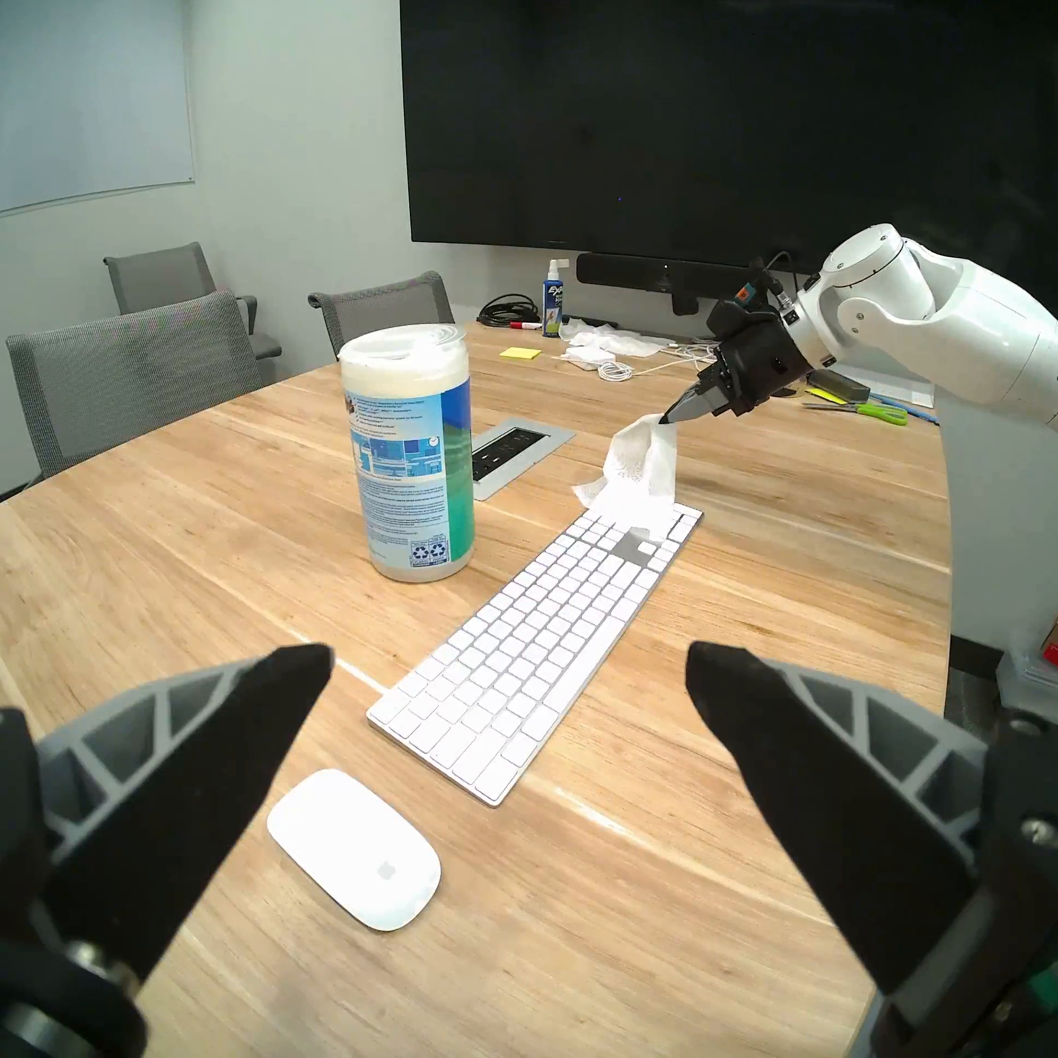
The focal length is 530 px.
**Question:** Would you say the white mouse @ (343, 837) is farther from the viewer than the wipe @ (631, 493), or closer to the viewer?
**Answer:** closer

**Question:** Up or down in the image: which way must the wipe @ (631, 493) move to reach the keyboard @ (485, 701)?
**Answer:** down

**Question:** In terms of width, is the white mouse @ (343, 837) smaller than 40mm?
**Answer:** no

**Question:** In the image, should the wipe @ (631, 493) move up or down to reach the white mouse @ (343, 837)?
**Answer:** down

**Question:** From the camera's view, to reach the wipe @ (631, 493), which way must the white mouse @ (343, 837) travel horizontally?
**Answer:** right

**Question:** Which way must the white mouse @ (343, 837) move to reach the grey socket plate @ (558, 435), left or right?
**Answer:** right

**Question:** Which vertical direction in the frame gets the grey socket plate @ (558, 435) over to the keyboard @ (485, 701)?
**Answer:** down

